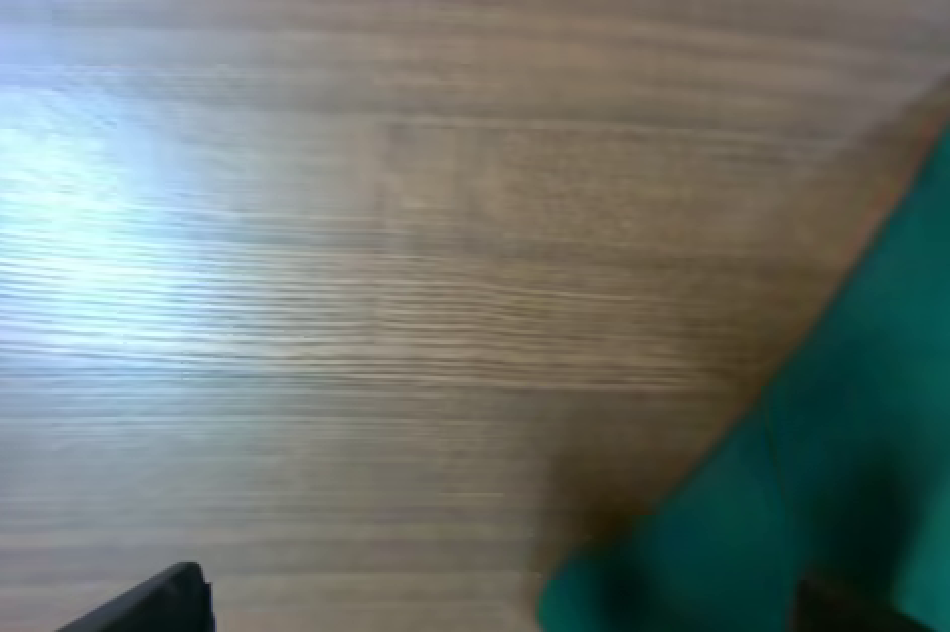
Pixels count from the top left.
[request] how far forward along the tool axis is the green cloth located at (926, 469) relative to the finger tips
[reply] 15.2 centimeters.
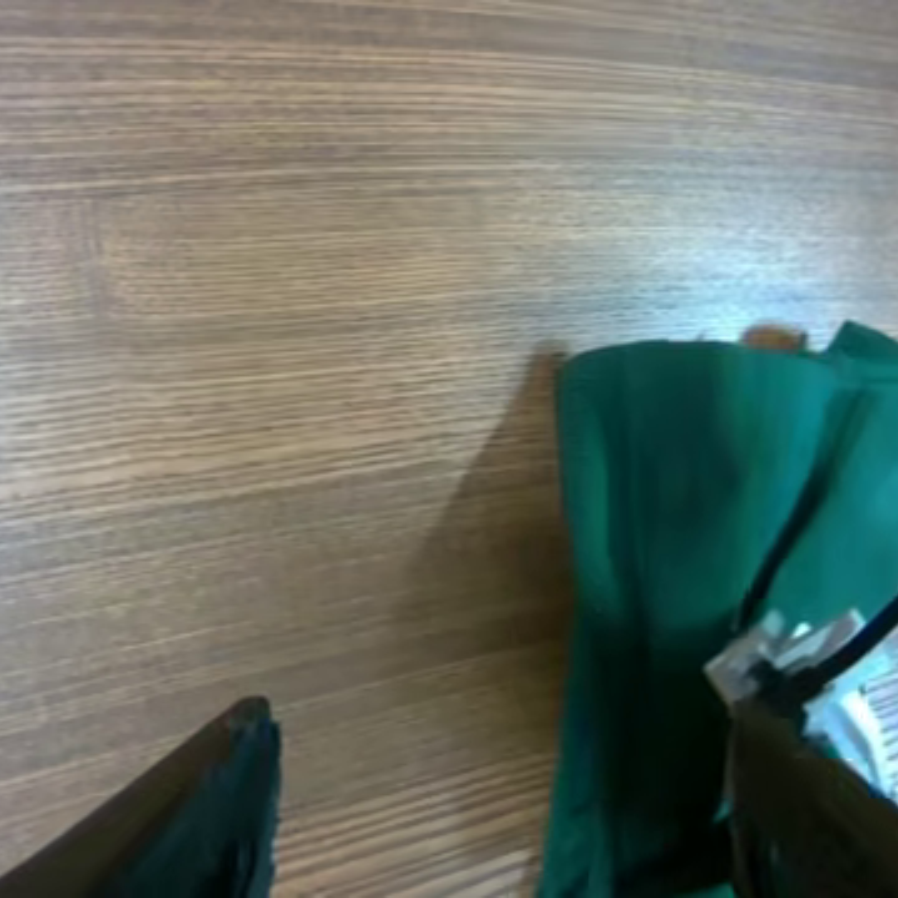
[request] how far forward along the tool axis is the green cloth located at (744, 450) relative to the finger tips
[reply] 20.4 centimeters.
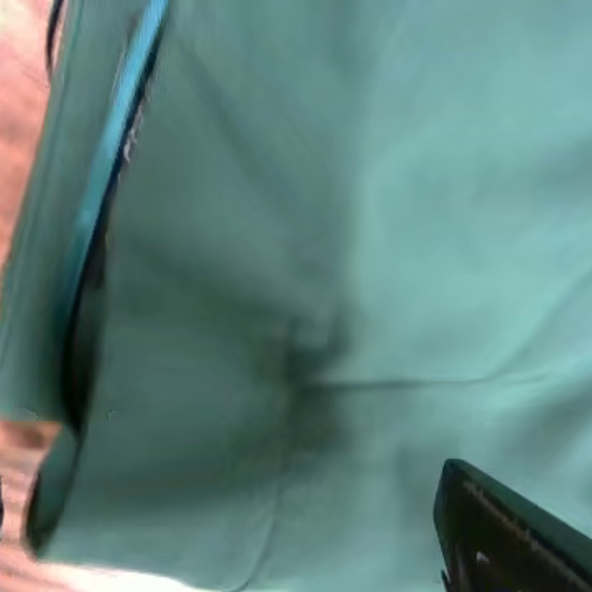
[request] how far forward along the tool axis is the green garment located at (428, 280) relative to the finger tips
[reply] 4.7 centimeters.
